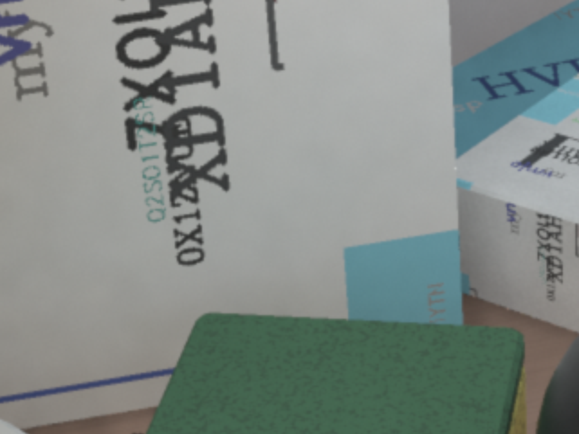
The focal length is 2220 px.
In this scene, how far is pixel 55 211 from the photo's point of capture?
1.406 ft

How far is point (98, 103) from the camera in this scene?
0.42 m

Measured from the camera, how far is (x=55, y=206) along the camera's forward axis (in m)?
0.43

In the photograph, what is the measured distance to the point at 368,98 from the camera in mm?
430

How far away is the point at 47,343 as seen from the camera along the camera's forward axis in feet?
1.45
